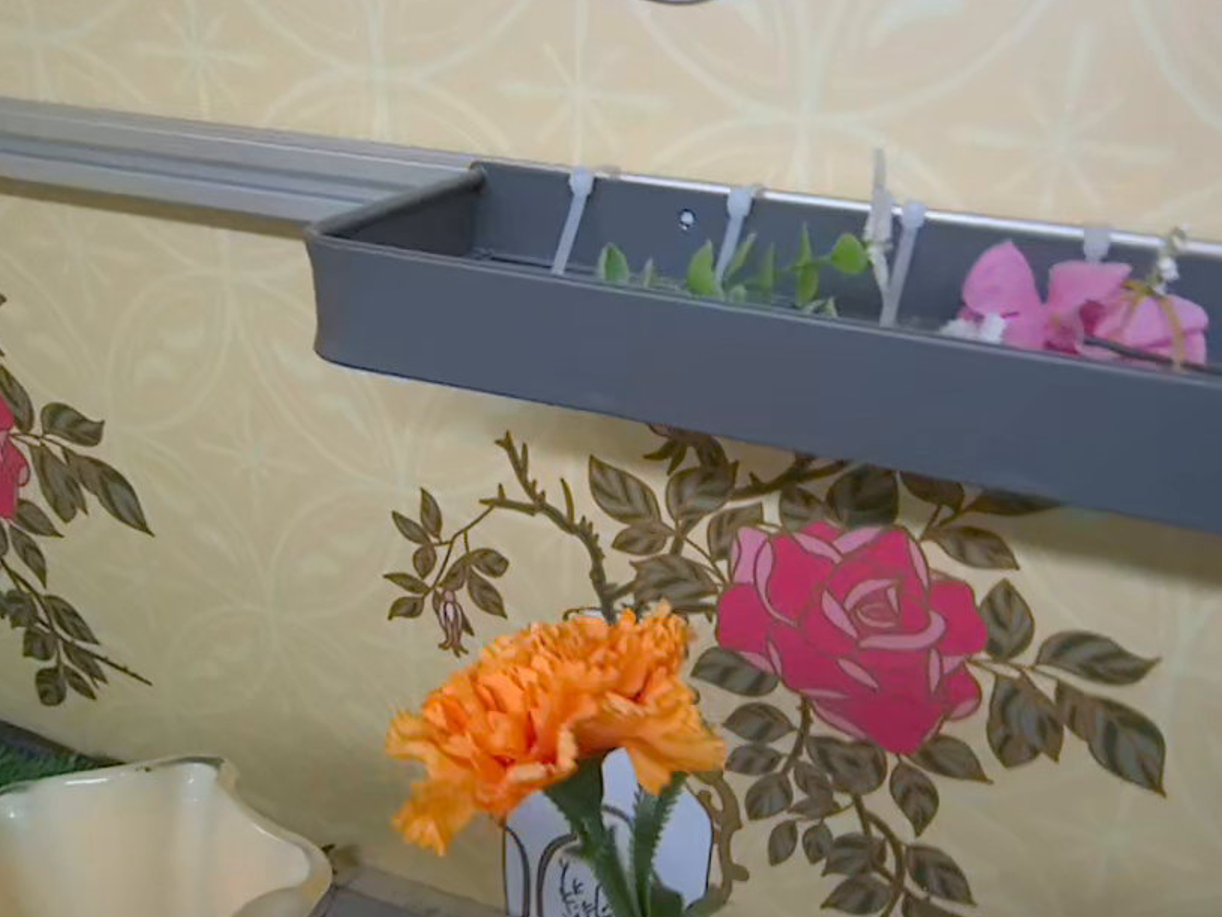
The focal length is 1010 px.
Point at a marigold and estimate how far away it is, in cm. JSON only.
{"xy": [573, 689], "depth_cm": 21.0}
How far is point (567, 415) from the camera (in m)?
0.475
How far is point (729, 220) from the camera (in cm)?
36.3
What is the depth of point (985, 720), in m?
0.469
